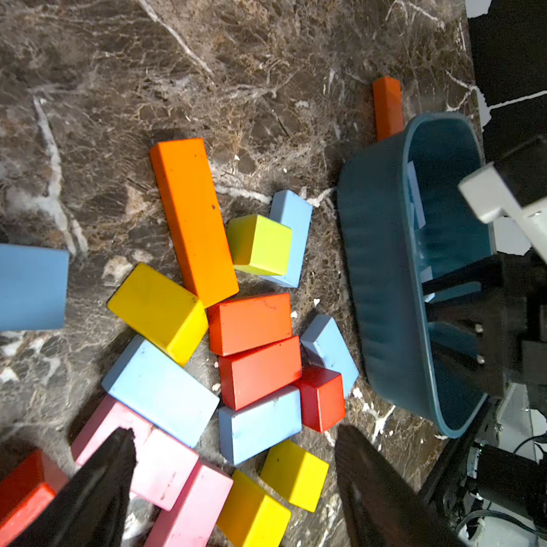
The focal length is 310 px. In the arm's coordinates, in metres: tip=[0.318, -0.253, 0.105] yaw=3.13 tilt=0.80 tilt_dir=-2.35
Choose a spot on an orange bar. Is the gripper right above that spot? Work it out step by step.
Orange bar: pixel (193, 222)
Going straight down, the gripper lands at: (147, 383)
Error right in the picture ≈ 0.025 m
Error up in the picture ≈ 0.078 m
Picture right, in the arm's axes = (cos(yaw), sin(yaw)) = (cos(3.13), sin(3.13)) = (-1.000, 0.012)
Picture up, in the arm's axes = (-sin(yaw), cos(yaw)) = (-0.012, -1.000)
Move = error right × picture right + error up × picture up = 0.025 × (-1.000, 0.012) + 0.078 × (-0.012, -1.000) = (-0.026, -0.078) m
Goal = tip + move = (0.318, -0.253) + (-0.026, -0.078) = (0.292, -0.331) m
Distance to move = √((-0.026)² + (-0.078)²) = 0.082 m
Lined up (within 0.02 m)? 0.082 ≥ 0.02, so no
